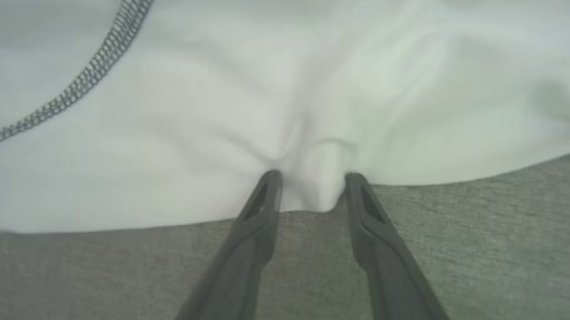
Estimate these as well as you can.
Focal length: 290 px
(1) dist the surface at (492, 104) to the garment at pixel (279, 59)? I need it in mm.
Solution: 70 mm.
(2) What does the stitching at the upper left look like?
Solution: It is a curved band of dark, crisscrossing thread.
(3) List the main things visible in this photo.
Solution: White fabric, gripper fingers, grey-brown surface
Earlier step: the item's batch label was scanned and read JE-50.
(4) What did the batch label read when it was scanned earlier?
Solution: The batch label read JE-50.
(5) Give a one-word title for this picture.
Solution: Fabric
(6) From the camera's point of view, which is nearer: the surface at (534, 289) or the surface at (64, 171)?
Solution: The surface at (534, 289).
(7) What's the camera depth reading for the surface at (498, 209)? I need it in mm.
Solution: 83 mm.
